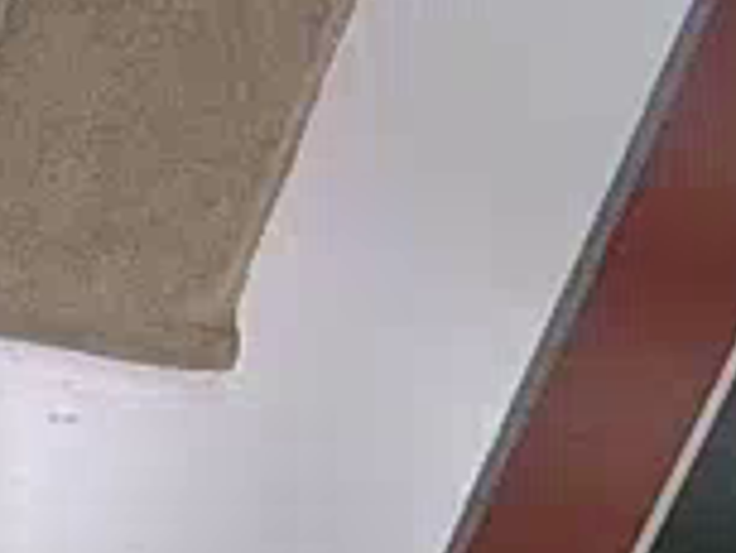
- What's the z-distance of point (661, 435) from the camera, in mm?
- 2807mm
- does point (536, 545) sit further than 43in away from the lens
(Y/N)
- Y
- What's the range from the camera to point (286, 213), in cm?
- 39.1cm
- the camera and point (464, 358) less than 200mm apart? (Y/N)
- N
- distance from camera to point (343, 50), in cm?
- 38.4cm
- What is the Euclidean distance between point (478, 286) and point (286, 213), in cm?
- 13.6cm
